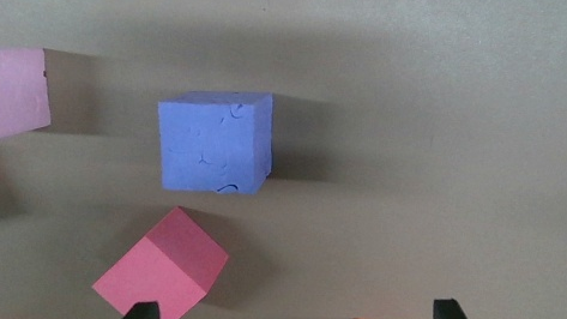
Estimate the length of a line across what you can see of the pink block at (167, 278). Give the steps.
Real span ≈ 5.8 cm
Opposite edges: (135, 244), (193, 305)
Span in the image = √((193 - 135)² + (305 - 244)²) = 84 px
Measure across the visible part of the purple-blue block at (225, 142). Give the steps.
Real span ≈ 7.6 cm
Opposite edges: (161, 142), (271, 142)
Span in the image = 271 - 161 = 110 px
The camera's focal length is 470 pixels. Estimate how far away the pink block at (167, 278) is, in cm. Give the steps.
Depth = focal length × real span / span in the image = 470 × 5.8 / 84 = 32.5 cm
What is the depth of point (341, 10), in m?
0.33
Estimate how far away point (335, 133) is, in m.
0.35
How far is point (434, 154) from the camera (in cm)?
34.9
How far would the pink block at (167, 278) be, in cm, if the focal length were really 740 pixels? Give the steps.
Depth = focal length × real span / span in the image = 740 × 5.8 / 84 = 51.1 cm
